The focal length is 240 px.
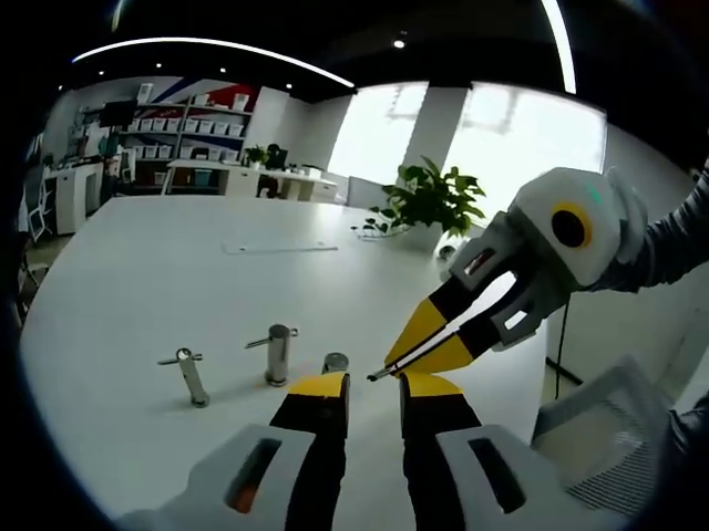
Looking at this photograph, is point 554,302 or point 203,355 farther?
point 203,355

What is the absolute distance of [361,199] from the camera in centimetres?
176.7

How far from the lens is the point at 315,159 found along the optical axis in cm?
460.6

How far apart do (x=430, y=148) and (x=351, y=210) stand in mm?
2003

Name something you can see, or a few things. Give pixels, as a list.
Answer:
- table (134, 288)

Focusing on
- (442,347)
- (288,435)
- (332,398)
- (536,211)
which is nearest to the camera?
(288,435)

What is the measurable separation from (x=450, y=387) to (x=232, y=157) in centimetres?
521.1

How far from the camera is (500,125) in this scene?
6.706 ft

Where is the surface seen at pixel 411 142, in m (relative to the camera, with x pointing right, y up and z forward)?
(0.575, 1.761, 2.823)

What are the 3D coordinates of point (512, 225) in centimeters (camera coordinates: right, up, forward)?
(9.7, 3.1, 13.6)

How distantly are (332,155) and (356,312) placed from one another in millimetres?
4589

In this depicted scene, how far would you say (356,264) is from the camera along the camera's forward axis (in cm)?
56.1

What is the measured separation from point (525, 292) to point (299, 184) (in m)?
3.625

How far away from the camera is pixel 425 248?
3.039 feet

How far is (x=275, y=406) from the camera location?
0.177 meters

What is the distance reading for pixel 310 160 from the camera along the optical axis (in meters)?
4.711

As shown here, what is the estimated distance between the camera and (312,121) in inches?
183.60

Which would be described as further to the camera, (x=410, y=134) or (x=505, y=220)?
(x=410, y=134)
